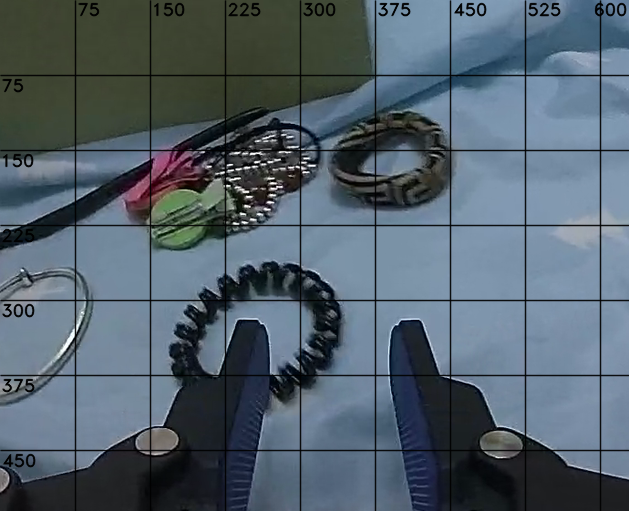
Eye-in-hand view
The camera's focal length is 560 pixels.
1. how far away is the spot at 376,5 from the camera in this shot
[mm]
329 millimeters.
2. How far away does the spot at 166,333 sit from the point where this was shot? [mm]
189 millimeters.
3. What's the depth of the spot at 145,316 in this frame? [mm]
196 millimeters.
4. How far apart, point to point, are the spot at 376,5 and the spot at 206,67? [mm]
137 millimeters.
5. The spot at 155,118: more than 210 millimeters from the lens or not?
Yes.
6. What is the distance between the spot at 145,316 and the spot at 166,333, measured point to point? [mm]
13 millimeters.
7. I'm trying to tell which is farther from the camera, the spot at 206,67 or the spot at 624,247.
The spot at 206,67.
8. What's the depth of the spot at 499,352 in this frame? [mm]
159 millimeters.
